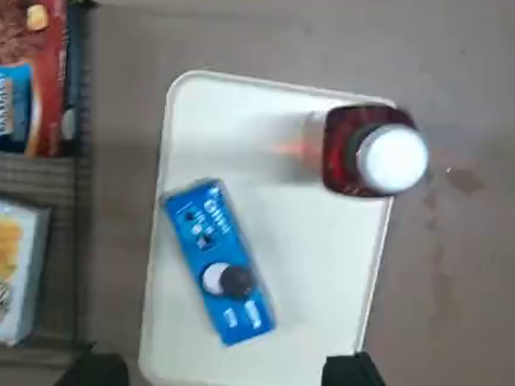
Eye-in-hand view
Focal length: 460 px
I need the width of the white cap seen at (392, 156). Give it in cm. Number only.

4.2

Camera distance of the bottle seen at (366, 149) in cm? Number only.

28.0

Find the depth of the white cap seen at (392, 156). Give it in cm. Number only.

27.5

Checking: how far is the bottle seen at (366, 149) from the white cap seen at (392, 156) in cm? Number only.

1.6

